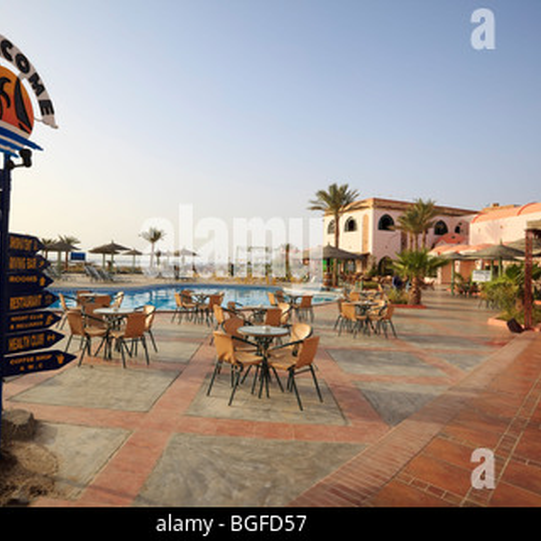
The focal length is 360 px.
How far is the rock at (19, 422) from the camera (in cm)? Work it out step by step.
Endpoints: (2, 421), (37, 421)
Physical span ≈ 31.0 cm
Apparent span = 37 − 2 = 35 px
Distance from the camera = focal length × physical span ÷ apparent span = 360 × 31.0 ÷ 35 = 318.9 cm
